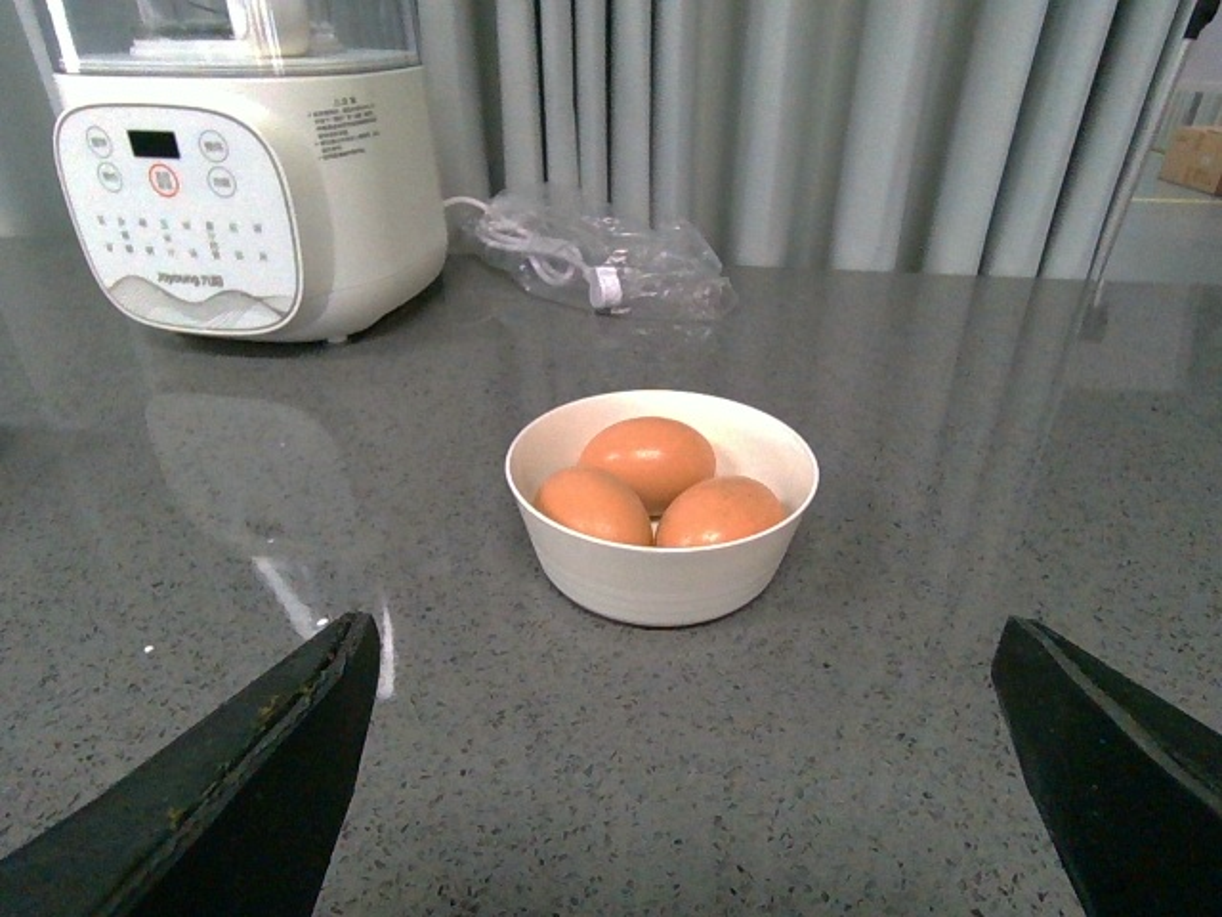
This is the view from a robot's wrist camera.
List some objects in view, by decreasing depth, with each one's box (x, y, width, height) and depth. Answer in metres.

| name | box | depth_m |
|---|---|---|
| clear plastic bag | [447, 185, 288, 136] | 0.621 |
| white kitchen appliance | [38, 0, 409, 342] | 0.419 |
| brown egg | [579, 416, 137, 100] | 0.306 |
| brown egg | [533, 466, 120, 80] | 0.273 |
| brown egg | [655, 476, 132, 72] | 0.266 |
| white bowl | [506, 390, 313, 237] | 0.255 |

